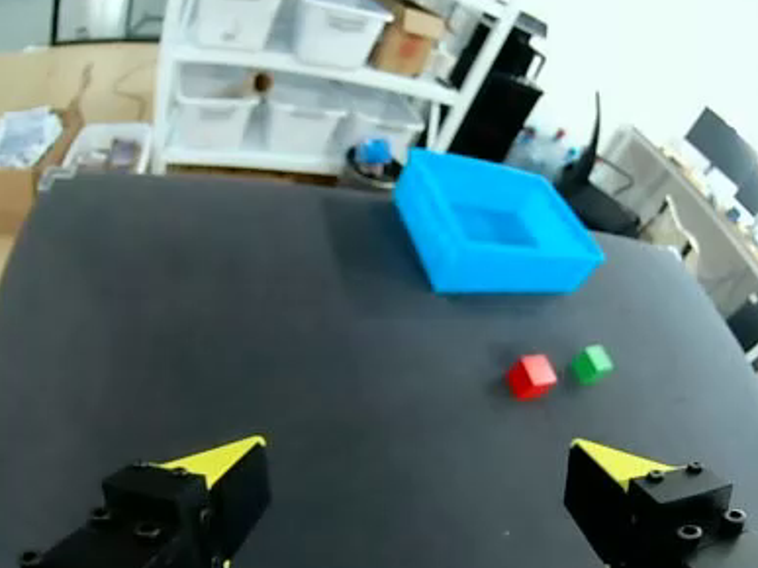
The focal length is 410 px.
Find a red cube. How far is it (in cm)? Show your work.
Position in the image: (531, 377)
Edges: (510, 386), (552, 365)
Apparent size = √((552 - 510)² + (386 - 365)²) = 47 px
True size ≈ 4.5 cm
Distance from the camera = focal length × true size / apparent size = 410 × 4.5 / 47 = 39.3 cm
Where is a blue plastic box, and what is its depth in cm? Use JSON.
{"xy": [492, 230], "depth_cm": 55.0}
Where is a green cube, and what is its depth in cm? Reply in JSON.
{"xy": [592, 363], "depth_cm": 41.1}
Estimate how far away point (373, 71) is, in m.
1.296
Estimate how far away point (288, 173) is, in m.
1.579
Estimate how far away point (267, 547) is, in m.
0.206
